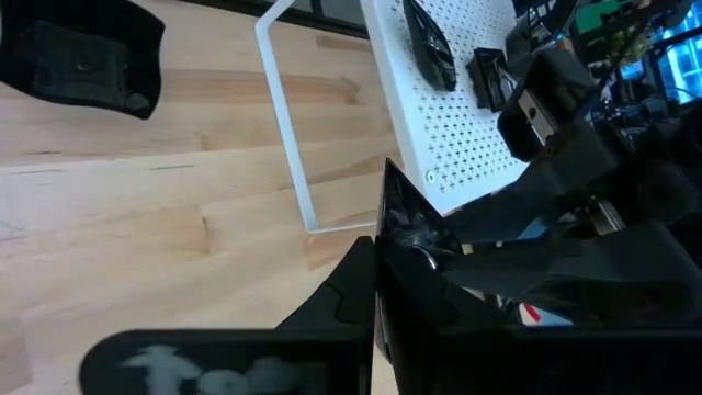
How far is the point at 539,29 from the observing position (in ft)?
1.354

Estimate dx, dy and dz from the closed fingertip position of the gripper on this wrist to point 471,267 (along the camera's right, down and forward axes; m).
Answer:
(0.034, 0.008, 0.020)

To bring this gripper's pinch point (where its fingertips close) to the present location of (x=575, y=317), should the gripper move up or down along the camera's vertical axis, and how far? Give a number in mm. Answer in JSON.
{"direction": "down", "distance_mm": 33}

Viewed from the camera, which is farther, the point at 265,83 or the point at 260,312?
the point at 265,83

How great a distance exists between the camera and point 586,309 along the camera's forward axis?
0.144 meters

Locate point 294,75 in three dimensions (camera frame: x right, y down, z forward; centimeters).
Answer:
(-6.0, -13.3, 39.6)

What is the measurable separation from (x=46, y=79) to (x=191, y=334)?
0.972 ft

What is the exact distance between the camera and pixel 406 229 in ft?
0.402

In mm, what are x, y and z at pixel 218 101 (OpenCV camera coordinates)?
(-119, -86, 329)

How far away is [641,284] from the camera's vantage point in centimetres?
12.1

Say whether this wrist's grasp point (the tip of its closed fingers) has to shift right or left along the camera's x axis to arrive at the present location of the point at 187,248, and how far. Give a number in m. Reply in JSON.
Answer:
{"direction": "left", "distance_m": 0.140}

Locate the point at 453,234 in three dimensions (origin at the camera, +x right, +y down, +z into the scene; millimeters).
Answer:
(41, 15, 139)

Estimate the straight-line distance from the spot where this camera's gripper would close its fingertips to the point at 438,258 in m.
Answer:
0.030

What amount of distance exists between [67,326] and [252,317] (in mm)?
132

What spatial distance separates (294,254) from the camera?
35.5 cm

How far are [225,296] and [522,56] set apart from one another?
0.395m

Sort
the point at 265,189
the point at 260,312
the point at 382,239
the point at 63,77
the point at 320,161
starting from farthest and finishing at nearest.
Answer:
1. the point at 320,161
2. the point at 265,189
3. the point at 260,312
4. the point at 63,77
5. the point at 382,239

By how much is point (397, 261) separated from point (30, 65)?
28.9 cm

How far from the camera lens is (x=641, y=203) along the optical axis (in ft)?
0.469

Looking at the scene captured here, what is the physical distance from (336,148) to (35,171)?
27.1 centimetres

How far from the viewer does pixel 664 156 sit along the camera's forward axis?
140 mm

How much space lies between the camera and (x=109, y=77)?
26.6 centimetres

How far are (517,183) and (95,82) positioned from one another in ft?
0.951

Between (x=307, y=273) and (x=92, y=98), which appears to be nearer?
(x=92, y=98)

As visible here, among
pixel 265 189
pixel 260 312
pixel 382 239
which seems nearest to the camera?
pixel 382 239

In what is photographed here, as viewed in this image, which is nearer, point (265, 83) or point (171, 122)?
point (171, 122)

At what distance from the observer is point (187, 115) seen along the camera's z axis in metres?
0.306
